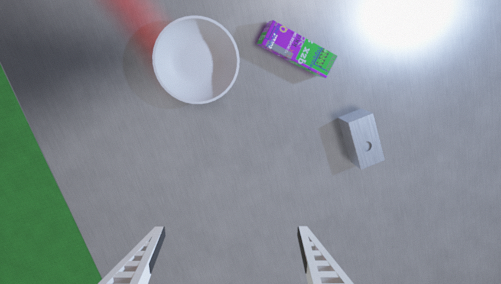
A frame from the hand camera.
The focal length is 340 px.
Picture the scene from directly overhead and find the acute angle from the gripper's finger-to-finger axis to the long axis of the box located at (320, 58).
About 27°.
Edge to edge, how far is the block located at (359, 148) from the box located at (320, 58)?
About 0.070m.
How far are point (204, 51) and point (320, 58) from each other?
About 0.151m.
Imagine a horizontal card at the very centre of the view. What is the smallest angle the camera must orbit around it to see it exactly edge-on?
About 72°.
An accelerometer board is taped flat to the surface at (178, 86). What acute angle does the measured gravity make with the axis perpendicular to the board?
About 44°.
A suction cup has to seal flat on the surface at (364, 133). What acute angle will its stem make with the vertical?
About 0°.
